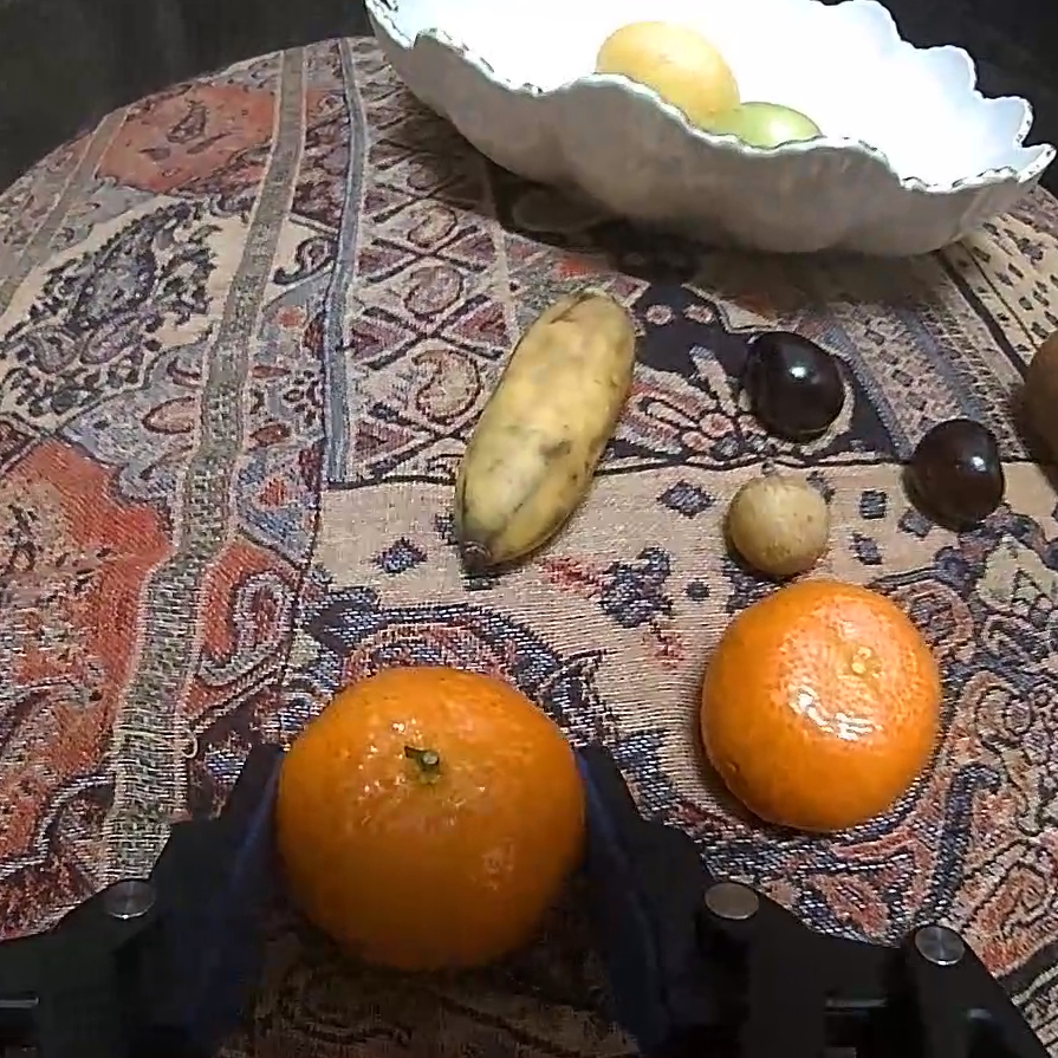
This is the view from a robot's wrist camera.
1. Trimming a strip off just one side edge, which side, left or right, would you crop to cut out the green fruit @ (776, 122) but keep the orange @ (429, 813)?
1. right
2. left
1
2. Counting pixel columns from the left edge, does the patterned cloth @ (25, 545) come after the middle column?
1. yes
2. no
2
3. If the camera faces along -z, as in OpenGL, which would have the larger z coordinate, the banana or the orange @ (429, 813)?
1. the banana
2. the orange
2
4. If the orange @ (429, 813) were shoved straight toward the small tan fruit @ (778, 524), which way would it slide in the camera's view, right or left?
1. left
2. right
2
